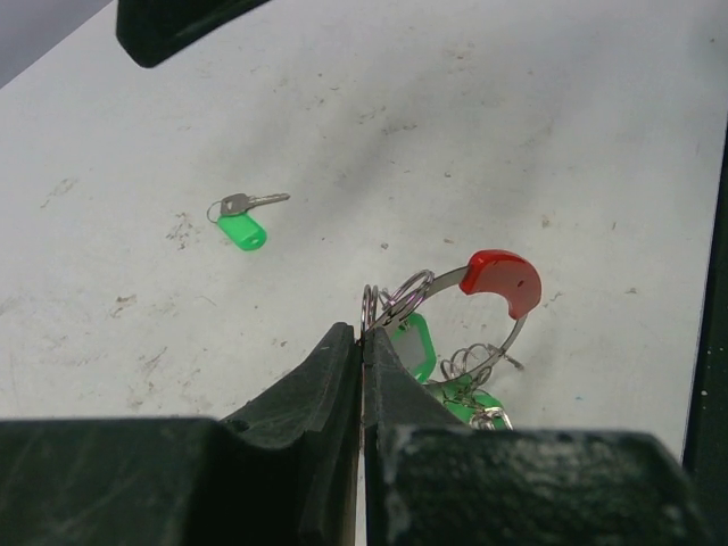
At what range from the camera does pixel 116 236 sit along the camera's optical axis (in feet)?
1.277

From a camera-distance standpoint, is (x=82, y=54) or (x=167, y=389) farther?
(x=82, y=54)

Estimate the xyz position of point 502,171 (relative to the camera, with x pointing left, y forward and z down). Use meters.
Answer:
(-0.102, 0.360, -0.075)

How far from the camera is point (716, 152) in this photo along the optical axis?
0.336 metres

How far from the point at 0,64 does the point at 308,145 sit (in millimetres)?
440

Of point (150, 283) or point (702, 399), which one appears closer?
point (702, 399)

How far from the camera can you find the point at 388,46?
0.478 metres

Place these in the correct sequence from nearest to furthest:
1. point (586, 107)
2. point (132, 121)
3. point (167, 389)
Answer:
point (167, 389) → point (586, 107) → point (132, 121)

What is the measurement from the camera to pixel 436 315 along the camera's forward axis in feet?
0.989

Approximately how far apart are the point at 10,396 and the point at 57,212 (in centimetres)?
16.6

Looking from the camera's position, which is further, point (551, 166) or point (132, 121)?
point (132, 121)

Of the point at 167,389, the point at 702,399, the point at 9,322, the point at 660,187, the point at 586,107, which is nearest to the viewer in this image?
the point at 702,399

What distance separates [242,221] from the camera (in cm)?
37.3

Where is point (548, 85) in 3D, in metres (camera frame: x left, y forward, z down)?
(-0.154, 0.406, -0.156)

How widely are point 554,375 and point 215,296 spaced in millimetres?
222

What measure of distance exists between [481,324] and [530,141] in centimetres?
16.3

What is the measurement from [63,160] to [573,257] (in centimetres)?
44.7

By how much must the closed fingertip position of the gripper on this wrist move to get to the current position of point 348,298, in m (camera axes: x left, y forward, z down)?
(0.009, 0.170, -0.002)

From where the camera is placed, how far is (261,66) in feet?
1.627

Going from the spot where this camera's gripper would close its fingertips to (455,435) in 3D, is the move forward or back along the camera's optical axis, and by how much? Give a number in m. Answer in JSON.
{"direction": "back", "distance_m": 0.117}

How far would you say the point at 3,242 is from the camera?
408 mm

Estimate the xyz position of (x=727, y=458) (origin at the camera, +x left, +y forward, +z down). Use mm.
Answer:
(-176, 229, 90)

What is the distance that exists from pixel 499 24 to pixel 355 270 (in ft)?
1.003

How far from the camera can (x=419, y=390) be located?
0.302 ft

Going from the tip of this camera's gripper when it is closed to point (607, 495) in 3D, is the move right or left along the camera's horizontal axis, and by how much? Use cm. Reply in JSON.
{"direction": "right", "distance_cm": 1.6}

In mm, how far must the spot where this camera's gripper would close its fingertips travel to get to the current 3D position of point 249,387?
168

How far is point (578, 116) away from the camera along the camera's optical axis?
0.379 meters
